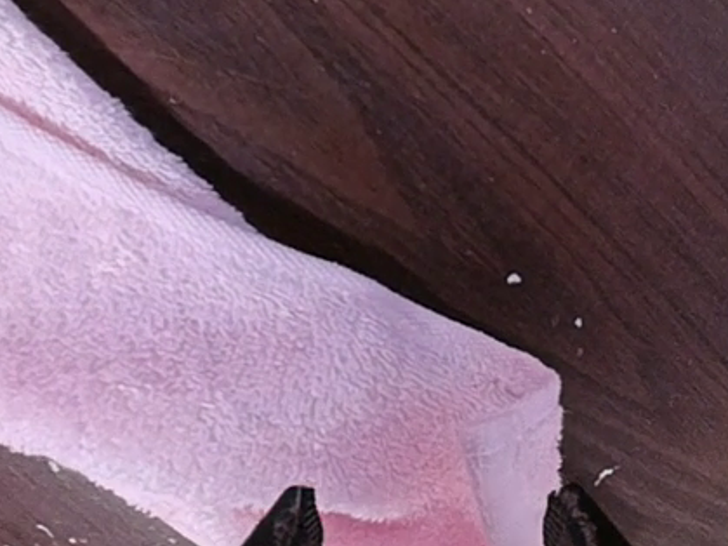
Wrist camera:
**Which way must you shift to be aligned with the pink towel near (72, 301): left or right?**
Left

